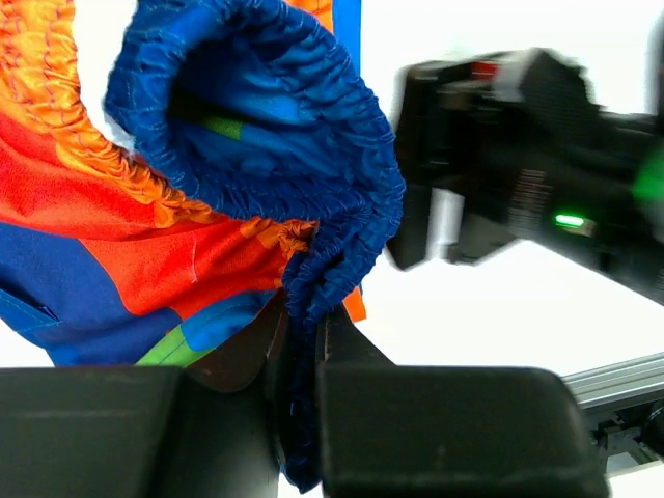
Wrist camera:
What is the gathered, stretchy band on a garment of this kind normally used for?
It is normally used to keep the garment fitted snugly against the body.

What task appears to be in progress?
Handling a garment, possibly to fold it

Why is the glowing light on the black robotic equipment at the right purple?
The glowing light on the black equipment is green, not purple.

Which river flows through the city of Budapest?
The Danube

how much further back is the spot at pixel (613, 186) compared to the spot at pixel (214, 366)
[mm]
59 millimeters

